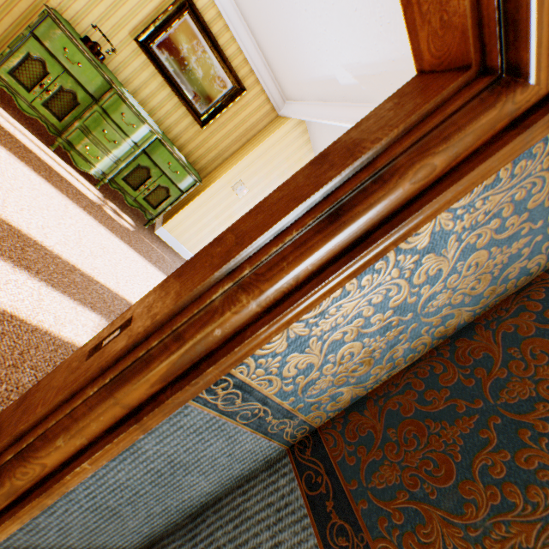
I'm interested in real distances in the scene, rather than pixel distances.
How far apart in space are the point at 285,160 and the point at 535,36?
451cm

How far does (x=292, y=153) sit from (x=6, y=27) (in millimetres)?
4091

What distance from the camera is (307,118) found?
12.8 feet

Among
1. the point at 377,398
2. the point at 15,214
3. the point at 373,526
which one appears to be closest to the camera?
the point at 373,526

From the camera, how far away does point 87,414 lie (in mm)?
749

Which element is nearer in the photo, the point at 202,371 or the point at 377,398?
the point at 202,371

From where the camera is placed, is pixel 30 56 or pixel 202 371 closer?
pixel 202 371

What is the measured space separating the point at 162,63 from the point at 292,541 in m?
5.48

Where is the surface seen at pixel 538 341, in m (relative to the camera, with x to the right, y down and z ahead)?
(0.95, 0.24, 0.99)

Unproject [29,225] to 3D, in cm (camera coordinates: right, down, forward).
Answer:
(-215, -43, 241)

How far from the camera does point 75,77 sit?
336 cm

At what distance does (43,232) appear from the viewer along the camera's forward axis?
8.18 ft

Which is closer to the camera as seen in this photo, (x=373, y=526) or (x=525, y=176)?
(x=525, y=176)

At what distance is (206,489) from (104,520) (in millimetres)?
400

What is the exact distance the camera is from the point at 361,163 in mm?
673

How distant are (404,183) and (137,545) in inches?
75.4

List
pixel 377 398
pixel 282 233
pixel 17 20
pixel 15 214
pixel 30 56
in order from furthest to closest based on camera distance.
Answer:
pixel 17 20 → pixel 30 56 → pixel 15 214 → pixel 377 398 → pixel 282 233

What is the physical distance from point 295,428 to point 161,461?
534 mm

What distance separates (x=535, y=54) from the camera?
1.91 ft

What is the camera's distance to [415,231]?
2.26 ft

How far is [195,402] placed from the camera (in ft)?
2.94

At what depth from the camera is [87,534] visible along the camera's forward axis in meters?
1.12

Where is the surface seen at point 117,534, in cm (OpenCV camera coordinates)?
(-68, 114, 120)
